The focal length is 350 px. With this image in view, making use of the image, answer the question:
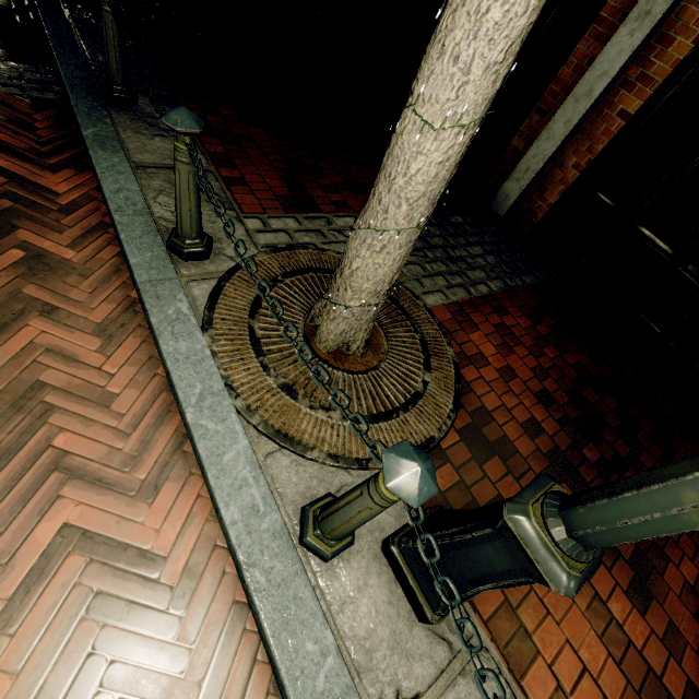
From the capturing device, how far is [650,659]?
194cm

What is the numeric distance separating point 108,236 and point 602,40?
5.32m

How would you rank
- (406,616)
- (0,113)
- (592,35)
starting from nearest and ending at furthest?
(406,616), (0,113), (592,35)

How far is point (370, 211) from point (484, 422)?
1.69 metres

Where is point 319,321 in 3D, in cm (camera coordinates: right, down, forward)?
(-20, -19, 233)

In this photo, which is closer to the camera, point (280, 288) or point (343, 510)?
point (343, 510)

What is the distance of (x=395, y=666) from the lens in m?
1.47

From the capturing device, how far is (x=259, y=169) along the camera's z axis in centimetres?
339

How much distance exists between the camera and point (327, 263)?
287 centimetres

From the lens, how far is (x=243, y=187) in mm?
3119

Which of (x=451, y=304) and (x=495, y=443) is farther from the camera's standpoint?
(x=451, y=304)

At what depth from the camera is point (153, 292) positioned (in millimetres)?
2096

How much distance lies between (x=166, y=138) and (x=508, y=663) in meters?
4.36

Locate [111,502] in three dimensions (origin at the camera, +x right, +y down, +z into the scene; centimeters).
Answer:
(-106, 68, 156)

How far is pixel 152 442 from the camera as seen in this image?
1.76 m

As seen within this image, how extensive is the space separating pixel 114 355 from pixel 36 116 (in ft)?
8.10

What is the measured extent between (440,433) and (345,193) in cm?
272

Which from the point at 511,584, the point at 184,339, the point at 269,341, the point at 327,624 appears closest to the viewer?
the point at 511,584

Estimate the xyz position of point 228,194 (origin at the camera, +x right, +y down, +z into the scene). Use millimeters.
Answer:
(-1015, -1300, 2939)

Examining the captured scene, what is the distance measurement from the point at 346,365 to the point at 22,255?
2.07m

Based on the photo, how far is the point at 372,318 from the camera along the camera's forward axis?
86.7 inches

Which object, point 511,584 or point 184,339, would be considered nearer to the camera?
point 511,584

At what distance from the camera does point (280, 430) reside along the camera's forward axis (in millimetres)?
1879
